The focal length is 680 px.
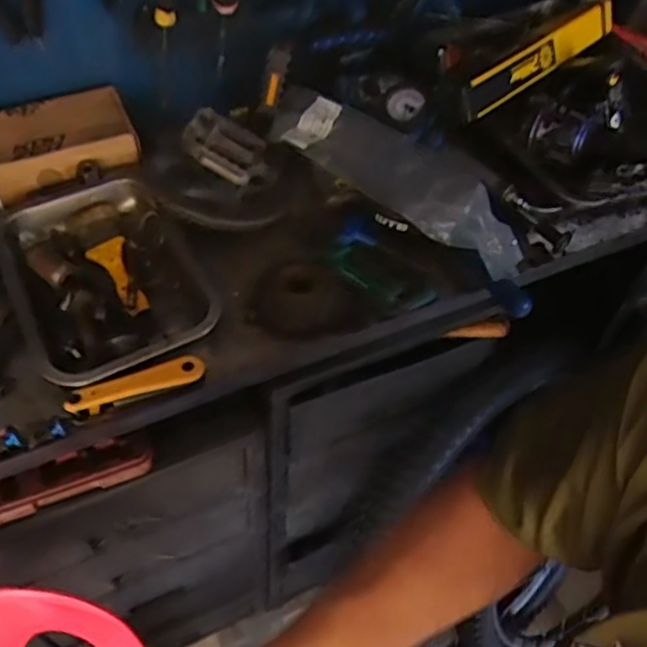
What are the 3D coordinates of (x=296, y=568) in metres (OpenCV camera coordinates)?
(-0.047, 0.426, 1.186)

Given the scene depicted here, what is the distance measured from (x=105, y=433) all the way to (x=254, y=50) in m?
0.497

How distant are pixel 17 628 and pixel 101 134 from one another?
21.07 inches

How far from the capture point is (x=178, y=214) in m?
0.763

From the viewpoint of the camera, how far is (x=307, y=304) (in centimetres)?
74.0

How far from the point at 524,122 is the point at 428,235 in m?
0.218

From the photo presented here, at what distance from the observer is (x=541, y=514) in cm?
38.5

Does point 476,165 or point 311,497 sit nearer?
point 476,165

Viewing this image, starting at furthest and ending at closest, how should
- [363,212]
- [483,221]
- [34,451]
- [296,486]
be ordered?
1. [296,486]
2. [363,212]
3. [483,221]
4. [34,451]

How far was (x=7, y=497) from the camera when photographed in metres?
0.675

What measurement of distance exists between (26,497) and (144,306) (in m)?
0.223

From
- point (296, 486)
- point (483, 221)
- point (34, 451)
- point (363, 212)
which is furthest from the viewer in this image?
point (296, 486)

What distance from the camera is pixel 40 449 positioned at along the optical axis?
636 mm

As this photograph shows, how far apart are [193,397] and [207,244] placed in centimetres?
18.2

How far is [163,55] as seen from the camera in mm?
829

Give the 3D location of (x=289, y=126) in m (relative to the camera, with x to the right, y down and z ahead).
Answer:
(-0.045, -0.264, 0.905)

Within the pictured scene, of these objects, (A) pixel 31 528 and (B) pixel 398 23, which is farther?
(B) pixel 398 23

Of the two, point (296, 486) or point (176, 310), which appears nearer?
point (176, 310)

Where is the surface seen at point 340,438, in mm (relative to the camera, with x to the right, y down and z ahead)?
(25, 165, 975)

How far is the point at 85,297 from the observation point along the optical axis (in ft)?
2.353

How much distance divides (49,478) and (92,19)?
50.5 centimetres

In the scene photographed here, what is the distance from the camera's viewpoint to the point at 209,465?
798mm

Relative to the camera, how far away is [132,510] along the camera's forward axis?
0.822m
